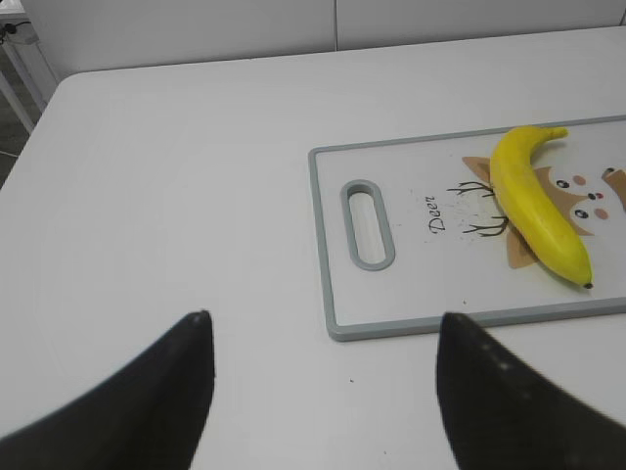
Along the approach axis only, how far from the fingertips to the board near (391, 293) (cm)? 25.3 centimeters
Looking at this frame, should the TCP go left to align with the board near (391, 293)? no
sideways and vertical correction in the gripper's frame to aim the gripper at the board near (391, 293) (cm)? right by 5.9 centimeters / down by 12.4 centimeters
